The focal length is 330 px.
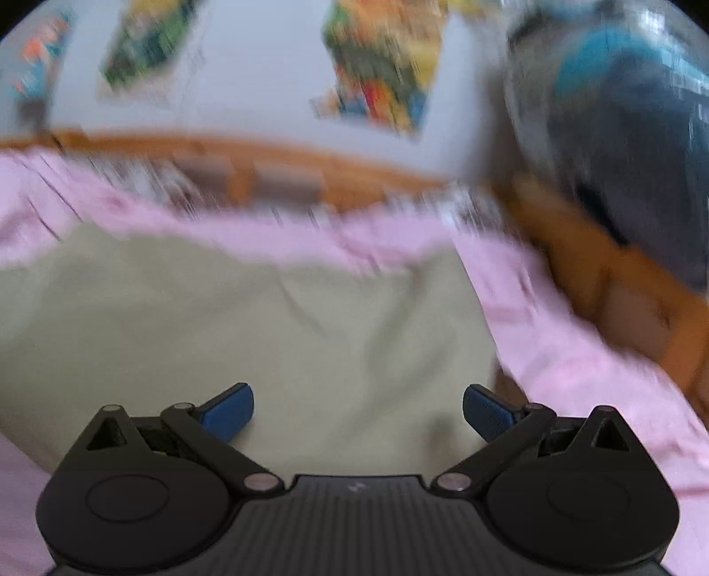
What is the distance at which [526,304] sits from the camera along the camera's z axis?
35.5cm

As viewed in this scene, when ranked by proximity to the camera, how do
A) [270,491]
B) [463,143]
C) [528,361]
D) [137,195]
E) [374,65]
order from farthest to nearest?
[463,143] > [374,65] > [137,195] > [528,361] > [270,491]

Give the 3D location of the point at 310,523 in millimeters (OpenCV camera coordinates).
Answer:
(-7, 34, 45)

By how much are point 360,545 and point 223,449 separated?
0.040 meters

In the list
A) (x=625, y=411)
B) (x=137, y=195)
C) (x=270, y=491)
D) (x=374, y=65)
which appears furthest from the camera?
(x=374, y=65)

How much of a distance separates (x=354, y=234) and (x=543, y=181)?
326 millimetres

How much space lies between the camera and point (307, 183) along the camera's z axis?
2.005 feet

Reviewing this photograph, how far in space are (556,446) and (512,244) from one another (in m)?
0.423

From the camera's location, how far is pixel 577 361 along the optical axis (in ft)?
0.752

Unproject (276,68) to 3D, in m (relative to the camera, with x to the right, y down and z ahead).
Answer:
(-0.173, -0.529, 0.560)

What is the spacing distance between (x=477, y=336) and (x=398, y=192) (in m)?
0.446

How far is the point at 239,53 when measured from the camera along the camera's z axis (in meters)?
0.535

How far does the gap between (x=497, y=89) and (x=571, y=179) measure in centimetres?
43.7

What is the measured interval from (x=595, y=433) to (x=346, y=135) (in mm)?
703

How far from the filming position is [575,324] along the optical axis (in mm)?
322

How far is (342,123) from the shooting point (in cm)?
62.2

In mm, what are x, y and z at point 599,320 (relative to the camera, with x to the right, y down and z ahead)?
(344, 14, 371)

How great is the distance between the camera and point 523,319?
0.322 m

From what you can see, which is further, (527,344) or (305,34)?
(305,34)

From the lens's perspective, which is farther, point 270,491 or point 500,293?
point 500,293

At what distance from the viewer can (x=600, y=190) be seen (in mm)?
275

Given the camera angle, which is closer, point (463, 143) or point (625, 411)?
point (625, 411)

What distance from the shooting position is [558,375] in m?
0.223
